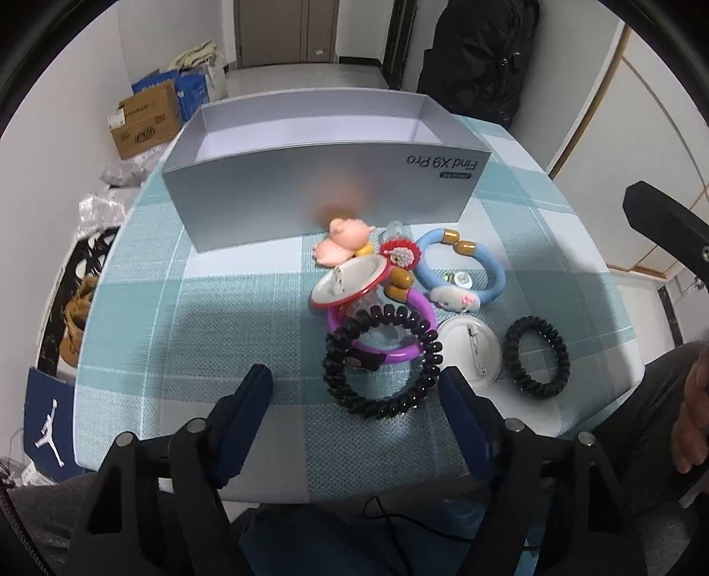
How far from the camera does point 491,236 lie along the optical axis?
182mm

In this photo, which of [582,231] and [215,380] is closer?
[215,380]

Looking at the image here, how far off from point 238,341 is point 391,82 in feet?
3.694

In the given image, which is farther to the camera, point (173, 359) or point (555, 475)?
point (173, 359)

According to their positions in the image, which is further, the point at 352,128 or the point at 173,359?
the point at 352,128

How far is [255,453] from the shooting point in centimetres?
10.3

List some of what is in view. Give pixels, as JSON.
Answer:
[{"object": "black spiral bracelet", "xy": [381, 361]}]

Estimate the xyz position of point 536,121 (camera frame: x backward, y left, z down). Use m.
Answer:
(-0.352, -0.354, -0.351)

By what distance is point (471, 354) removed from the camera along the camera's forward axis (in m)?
0.134

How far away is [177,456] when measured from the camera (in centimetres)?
5.3

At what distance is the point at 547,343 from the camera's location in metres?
0.142

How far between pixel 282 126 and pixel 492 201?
18.6 cm

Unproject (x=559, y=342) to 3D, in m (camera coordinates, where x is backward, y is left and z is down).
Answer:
(-0.135, -0.129, 0.025)

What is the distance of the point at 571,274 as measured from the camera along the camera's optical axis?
0.173 metres

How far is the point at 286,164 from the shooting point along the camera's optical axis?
0.379 ft

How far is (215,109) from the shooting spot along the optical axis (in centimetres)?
14.4

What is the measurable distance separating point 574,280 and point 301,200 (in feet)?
0.712

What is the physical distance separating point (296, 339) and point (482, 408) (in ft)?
0.295
